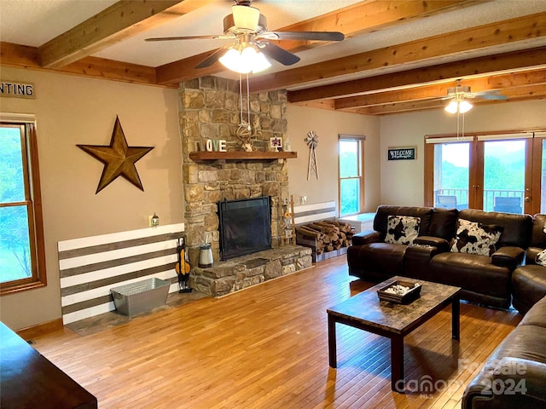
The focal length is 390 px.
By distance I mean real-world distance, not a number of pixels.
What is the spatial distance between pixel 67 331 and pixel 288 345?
220 cm

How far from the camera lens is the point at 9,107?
3.58 metres

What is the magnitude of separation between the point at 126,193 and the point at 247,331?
204cm

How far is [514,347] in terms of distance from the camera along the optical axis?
2.29 metres

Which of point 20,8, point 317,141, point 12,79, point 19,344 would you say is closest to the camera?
point 19,344

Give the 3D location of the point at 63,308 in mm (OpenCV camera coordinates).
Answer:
(-2128, 1062, 4004)

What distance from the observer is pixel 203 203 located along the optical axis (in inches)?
199

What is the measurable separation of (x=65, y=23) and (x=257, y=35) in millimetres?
1673

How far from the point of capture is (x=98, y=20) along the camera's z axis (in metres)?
2.88

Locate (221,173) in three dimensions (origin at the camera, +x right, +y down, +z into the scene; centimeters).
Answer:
(-69, -41, 525)

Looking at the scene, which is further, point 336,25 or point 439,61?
point 439,61

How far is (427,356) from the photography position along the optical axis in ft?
10.5

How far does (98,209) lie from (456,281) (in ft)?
13.0

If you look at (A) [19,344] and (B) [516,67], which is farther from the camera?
(B) [516,67]

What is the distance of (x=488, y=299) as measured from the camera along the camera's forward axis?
4121 millimetres

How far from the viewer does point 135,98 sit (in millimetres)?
4461

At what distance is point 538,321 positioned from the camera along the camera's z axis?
2.62 metres

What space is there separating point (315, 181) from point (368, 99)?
1.65m

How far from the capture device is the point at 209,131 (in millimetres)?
5066

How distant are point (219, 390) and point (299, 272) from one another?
3085 millimetres

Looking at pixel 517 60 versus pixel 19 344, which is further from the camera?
pixel 517 60

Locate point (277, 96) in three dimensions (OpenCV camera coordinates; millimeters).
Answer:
(71, -1640, 5988)

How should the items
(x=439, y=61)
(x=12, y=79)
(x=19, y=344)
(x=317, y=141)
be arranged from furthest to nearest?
(x=317, y=141) → (x=439, y=61) → (x=12, y=79) → (x=19, y=344)
